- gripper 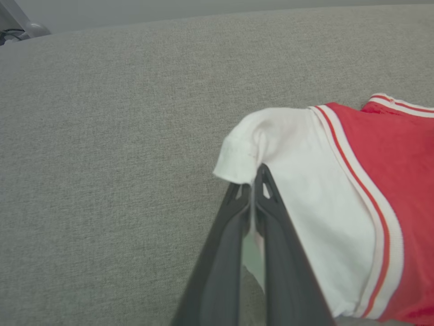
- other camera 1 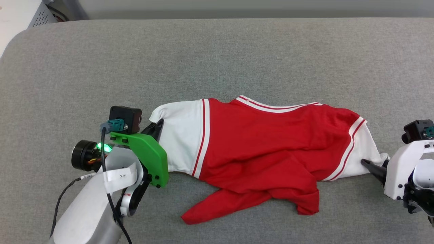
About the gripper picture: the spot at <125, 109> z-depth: 0.215 m
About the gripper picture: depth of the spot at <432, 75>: 0.210 m
